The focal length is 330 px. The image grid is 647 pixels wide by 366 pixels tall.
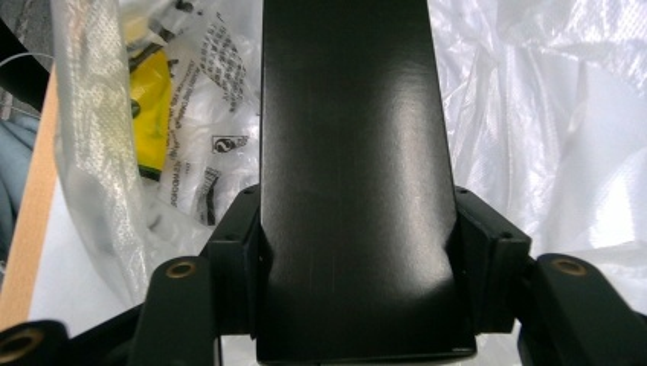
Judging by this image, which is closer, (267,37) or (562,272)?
(562,272)

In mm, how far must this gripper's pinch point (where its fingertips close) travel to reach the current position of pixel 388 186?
27

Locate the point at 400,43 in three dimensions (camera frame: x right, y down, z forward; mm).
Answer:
(25, -45, 106)

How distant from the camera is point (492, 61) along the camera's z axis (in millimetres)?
197

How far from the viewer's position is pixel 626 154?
0.667ft

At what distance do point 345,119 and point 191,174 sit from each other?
123mm

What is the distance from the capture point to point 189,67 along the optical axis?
201mm

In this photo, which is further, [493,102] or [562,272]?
[493,102]

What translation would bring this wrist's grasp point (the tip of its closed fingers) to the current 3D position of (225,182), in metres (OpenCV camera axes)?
(-0.064, -0.007, 0.075)

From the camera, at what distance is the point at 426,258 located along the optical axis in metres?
0.081

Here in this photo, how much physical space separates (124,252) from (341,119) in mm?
112

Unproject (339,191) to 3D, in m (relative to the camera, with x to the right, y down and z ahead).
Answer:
(0.004, 0.002, 0.087)

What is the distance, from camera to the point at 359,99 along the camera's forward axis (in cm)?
9.6

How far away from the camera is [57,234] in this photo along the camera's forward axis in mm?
188

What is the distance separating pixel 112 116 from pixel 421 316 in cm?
12.6

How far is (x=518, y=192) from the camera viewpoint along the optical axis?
0.620 feet

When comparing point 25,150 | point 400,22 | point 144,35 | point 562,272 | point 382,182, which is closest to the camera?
point 562,272

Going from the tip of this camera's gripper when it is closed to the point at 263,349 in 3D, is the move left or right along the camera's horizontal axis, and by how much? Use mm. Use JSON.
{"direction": "left", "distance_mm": 22}

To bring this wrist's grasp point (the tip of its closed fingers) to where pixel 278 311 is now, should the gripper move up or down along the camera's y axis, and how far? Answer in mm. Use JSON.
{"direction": "down", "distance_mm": 24}

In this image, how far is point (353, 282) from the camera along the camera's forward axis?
0.260ft

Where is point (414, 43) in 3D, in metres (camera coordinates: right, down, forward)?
(0.029, -0.045, 0.107)

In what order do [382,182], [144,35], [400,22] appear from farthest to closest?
[144,35]
[400,22]
[382,182]

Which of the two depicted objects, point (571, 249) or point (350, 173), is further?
point (571, 249)

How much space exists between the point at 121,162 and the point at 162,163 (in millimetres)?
48

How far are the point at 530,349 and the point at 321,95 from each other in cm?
7.8

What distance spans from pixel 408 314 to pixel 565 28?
0.233 metres

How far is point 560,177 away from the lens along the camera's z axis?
19.3 cm
